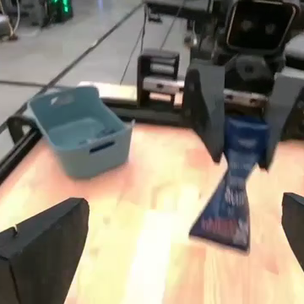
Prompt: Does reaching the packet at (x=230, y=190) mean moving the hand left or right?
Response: right

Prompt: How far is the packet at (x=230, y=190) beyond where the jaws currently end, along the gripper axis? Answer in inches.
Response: 2.4

